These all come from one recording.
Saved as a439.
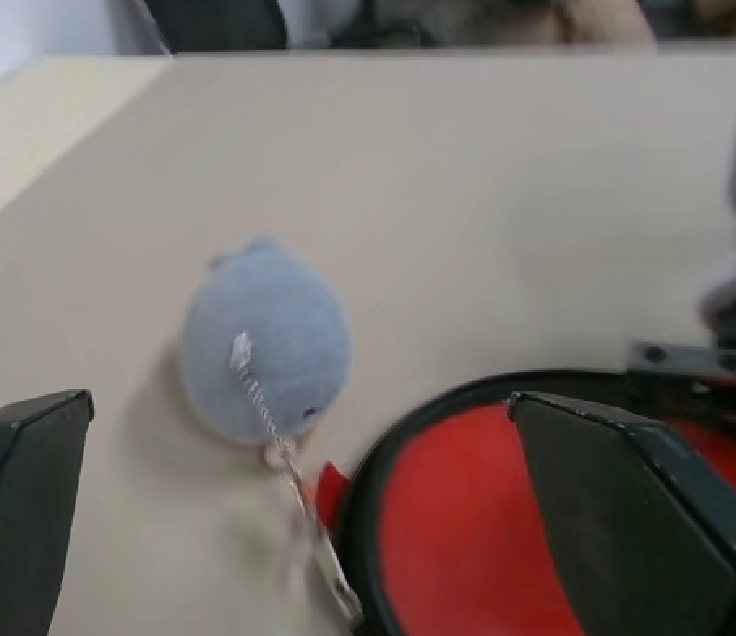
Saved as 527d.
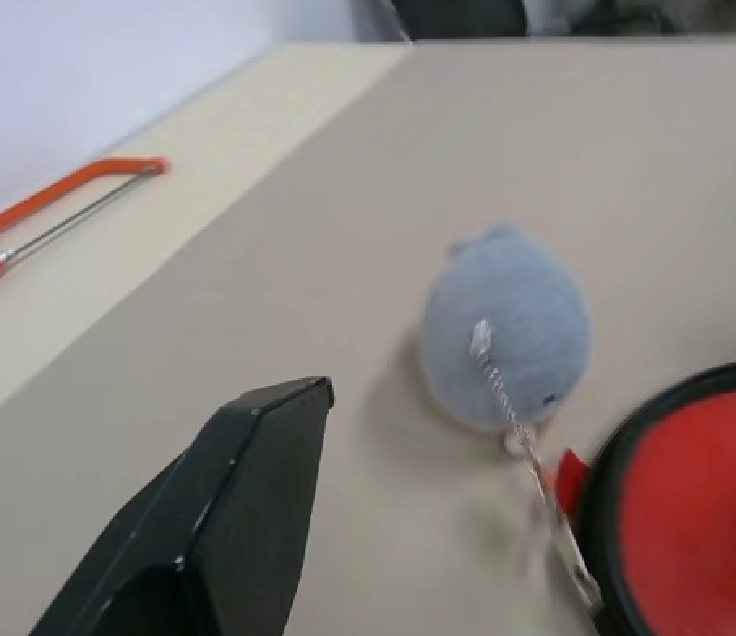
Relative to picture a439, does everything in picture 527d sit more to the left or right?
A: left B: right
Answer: B: right
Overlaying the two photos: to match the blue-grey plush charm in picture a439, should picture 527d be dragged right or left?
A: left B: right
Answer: A: left
